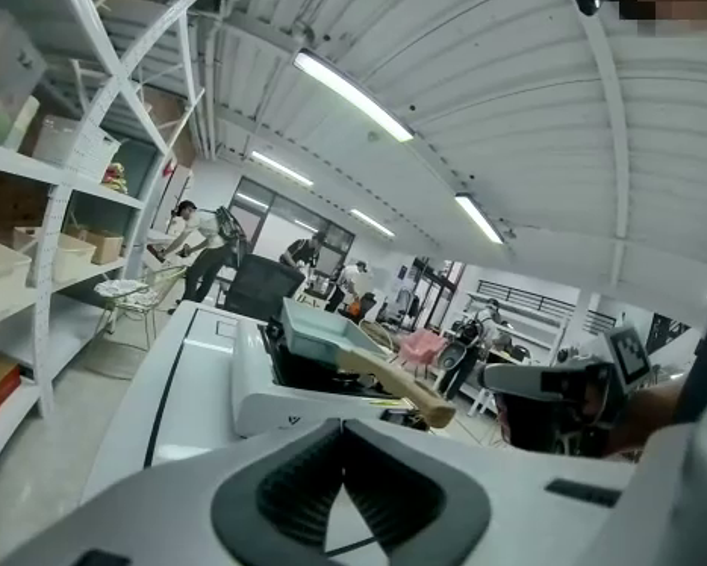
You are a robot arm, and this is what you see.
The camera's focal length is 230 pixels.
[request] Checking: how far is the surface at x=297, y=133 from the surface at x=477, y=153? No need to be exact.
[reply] About 242 centimeters.
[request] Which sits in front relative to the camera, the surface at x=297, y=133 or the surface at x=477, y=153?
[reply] The surface at x=477, y=153.
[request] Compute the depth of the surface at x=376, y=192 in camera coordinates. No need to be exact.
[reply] About 415 centimeters.
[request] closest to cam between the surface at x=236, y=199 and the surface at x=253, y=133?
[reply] The surface at x=253, y=133.
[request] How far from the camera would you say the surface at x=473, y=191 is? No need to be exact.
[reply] About 281 centimeters.
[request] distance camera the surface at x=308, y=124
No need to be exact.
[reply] About 276 centimeters.
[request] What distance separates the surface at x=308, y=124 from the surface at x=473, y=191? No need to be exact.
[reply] About 233 centimeters.
